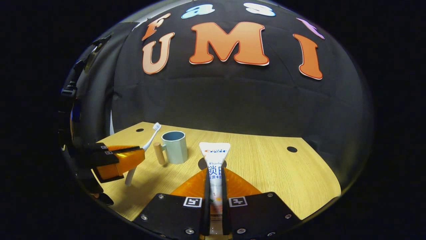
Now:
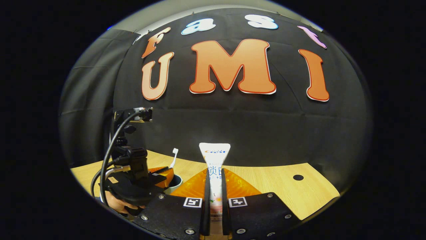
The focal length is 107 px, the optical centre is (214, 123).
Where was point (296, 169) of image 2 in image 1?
[289, 141]
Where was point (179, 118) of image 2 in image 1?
[179, 88]
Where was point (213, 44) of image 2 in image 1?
[212, 24]
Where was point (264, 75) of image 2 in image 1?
[258, 49]
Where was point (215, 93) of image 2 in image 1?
[213, 64]
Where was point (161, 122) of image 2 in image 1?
[161, 92]
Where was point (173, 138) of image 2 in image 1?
[172, 107]
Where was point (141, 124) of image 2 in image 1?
[142, 97]
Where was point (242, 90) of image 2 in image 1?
[237, 61]
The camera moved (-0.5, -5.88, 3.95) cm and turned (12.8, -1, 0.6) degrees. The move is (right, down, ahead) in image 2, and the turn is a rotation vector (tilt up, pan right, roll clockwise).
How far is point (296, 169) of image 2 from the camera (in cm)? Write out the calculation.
Same point in image 1: (289, 141)
Lens distortion: too large to triangulate
Estimated depth ~ 33.4 cm
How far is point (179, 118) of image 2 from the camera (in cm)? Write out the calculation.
Same point in image 1: (179, 88)
Lens distortion: too large to triangulate
Estimated depth ~ 48.0 cm
